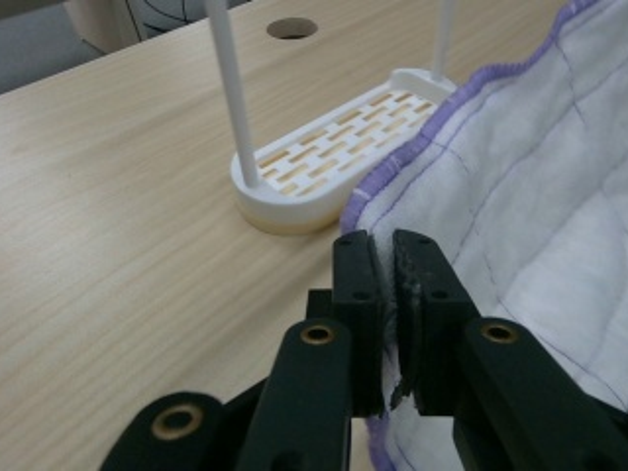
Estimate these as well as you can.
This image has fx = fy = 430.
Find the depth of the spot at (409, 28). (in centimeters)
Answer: 40.3 cm
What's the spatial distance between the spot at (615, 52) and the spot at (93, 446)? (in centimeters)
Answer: 28.1 cm
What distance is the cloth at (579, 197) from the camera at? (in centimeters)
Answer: 20.7 cm
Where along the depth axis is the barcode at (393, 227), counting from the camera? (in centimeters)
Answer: can't see any barcode
